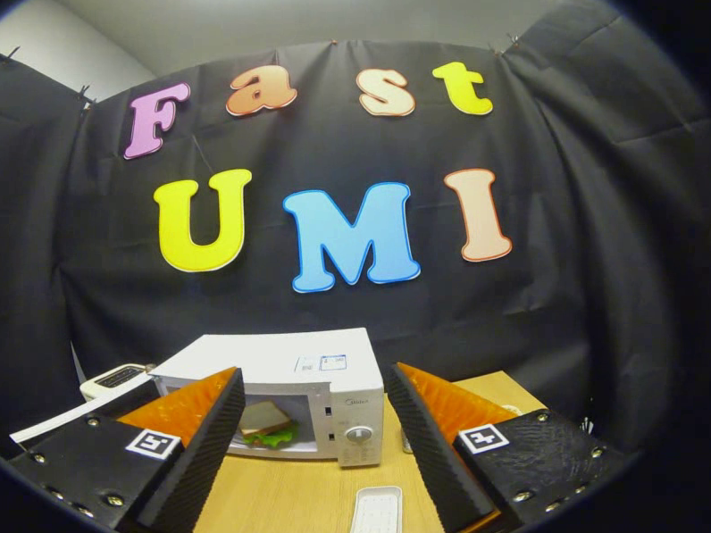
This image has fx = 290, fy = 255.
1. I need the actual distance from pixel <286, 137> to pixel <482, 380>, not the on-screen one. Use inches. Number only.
38
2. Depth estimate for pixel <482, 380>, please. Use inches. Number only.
27
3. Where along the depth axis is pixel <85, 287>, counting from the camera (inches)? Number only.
25
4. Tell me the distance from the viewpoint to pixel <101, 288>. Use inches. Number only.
25
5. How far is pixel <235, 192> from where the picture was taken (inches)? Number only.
28
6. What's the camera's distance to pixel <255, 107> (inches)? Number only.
28
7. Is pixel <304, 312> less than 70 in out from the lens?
Yes.
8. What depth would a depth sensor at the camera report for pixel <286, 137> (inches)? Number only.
29
